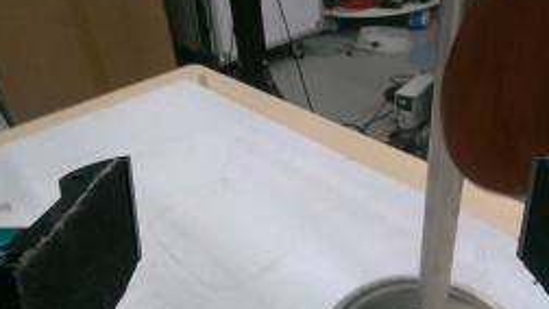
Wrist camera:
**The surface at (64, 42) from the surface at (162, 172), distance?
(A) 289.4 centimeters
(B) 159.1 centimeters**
(B) 159.1 centimeters

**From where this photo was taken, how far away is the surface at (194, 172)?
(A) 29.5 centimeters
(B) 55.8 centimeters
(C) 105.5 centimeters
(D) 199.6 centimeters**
(B) 55.8 centimeters

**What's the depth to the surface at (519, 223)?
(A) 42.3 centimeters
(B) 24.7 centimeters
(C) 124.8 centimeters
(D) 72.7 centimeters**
(A) 42.3 centimeters

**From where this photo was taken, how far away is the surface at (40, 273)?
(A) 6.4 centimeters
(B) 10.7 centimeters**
(A) 6.4 centimeters

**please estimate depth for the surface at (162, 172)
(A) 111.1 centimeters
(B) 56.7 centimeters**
(B) 56.7 centimeters

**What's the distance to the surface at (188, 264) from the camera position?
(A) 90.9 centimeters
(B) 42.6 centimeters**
(B) 42.6 centimeters

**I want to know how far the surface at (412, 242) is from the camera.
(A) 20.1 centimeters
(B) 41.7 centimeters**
(B) 41.7 centimeters

